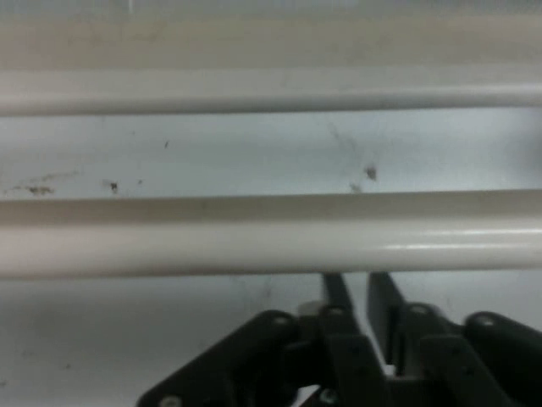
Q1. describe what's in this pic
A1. A black gripper is in front of a pale surface with smooth off-white horizontal bars and a few dark smudges.

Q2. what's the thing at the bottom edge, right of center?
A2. It's a black robot gripper with two fingers pointing up.

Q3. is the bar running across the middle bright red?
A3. No, it's off-white.

Q4. For the point at (409,67) and the point at (271,241), whose distance to the camera is larger?
A4. The point at (271,241)

Q5. Camera-wise, the point at (323,214) or the point at (131,103), which is closer?
A5. The point at (131,103)

